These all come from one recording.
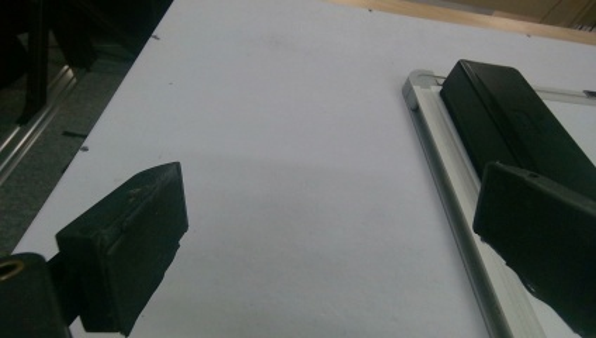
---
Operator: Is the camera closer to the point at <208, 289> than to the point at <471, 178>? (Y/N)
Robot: Y
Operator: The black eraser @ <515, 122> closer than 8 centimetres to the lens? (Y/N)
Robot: N
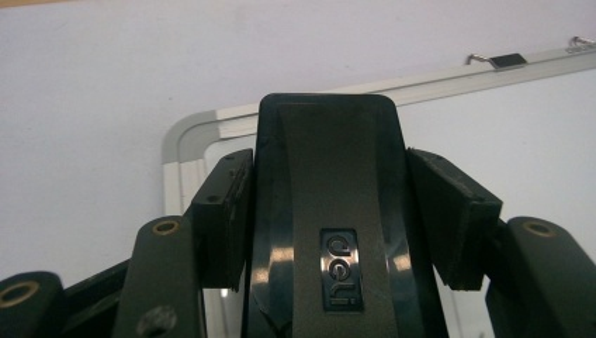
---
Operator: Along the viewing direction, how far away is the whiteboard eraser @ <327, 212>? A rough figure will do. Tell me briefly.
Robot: Looks like 8 centimetres.
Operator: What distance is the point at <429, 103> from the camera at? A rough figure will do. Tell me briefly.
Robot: 15 centimetres.
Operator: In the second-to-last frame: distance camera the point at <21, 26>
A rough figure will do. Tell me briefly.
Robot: Looks like 101 centimetres.
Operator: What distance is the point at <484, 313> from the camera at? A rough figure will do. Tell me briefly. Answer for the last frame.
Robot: Around 10 centimetres.
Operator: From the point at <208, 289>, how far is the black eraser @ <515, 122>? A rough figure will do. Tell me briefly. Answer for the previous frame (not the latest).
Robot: The distance is about 19 centimetres.
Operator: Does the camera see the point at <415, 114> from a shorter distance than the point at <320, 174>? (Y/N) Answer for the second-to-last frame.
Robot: N
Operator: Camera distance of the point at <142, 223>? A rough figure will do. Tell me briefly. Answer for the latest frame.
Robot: 12 centimetres or so.
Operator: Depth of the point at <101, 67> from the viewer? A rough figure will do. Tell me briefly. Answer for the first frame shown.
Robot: Somewhere near 124 centimetres.
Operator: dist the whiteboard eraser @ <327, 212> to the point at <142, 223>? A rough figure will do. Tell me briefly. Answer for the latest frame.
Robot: I get 8 centimetres.
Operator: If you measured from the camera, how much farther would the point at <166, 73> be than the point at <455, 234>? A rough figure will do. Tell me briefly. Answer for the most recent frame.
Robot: Around 10 centimetres, I think.
